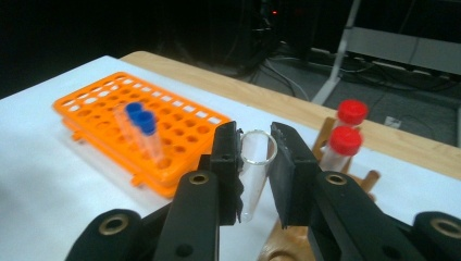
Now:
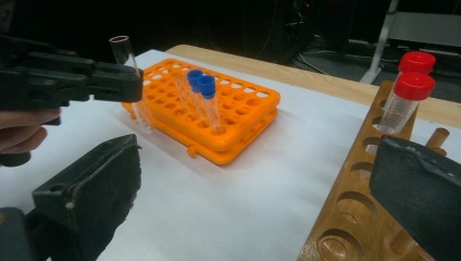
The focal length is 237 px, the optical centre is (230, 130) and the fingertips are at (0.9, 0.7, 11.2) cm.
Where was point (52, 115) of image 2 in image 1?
out of view
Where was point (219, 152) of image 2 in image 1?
[164, 186]
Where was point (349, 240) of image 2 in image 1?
out of view
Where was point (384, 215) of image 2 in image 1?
out of view
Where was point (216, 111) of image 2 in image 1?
[159, 145]
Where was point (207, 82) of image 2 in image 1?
[146, 119]
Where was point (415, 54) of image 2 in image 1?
[350, 104]
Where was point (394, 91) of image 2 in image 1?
[330, 141]
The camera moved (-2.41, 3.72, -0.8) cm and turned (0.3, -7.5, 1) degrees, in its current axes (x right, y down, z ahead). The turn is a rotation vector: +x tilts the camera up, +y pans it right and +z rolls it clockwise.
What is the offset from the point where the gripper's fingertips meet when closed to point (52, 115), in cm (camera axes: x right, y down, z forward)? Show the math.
Same point in image 1: out of view, so can't triangulate
Estimated depth ≈ 18.7 cm
Right of the camera = (x − centre x) × depth / focal length = (52 − 230) × 18.7 / 237 = -14.0 cm
Down from the camera = (y − centre y) × depth / focal length = (115 − 130) × 18.7 / 237 = -1.2 cm
From the fingertips = (right, down, depth) − fingertips = (-14.0, -1.2, 18.7) − (0.9, 0.7, 11.2) = (-14.9, -1.9, 7.5) cm
Between the fingers? no
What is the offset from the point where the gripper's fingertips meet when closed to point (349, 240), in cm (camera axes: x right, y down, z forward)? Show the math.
Same point in image 1: out of view, so can't triangulate
Estimated depth ≈ 13.2 cm
Right of the camera = (x − centre x) × depth / focal length = (349 − 230) × 13.2 / 237 = 6.6 cm
Down from the camera = (y − centre y) × depth / focal length = (240 − 130) × 13.2 / 237 = 6.1 cm
From the fingertips = (right, down, depth) − fingertips = (6.6, 6.1, 13.2) − (0.9, 0.7, 11.2) = (5.7, 5.4, 2.0) cm
Between the fingers? no
